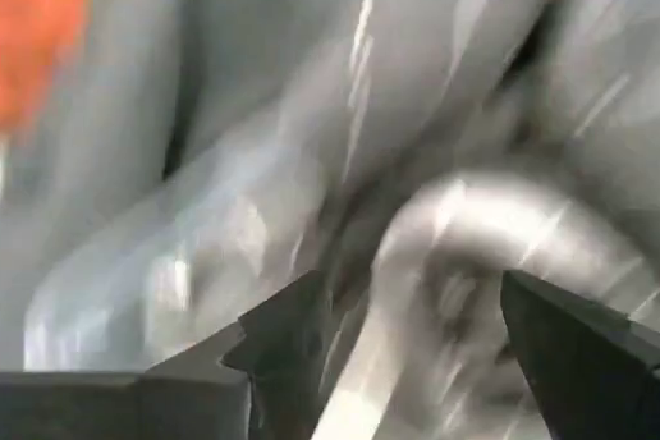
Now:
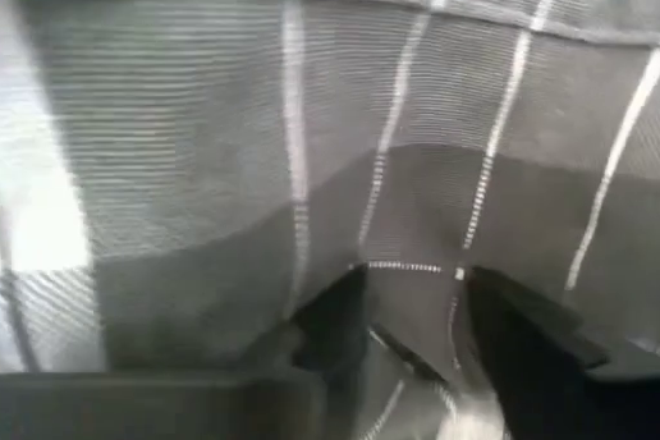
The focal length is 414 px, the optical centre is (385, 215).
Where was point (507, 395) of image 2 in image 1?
on the gripper
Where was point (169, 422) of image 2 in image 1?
on the gripper
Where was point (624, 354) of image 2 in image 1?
on the gripper
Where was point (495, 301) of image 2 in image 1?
on the gripper
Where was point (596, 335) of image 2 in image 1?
on the gripper
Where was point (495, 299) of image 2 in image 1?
on the gripper
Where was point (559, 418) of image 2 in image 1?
on the gripper
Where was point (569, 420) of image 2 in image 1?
on the gripper
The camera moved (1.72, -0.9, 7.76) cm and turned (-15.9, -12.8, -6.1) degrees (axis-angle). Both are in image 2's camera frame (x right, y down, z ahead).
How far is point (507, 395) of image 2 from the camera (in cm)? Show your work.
Same point in image 1: it moves with the camera, so can't triangulate
Depth by eye ~ 8.6 cm
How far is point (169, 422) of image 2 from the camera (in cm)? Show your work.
Same point in image 1: it moves with the camera, so can't triangulate
Depth by eye ~ 3.5 cm
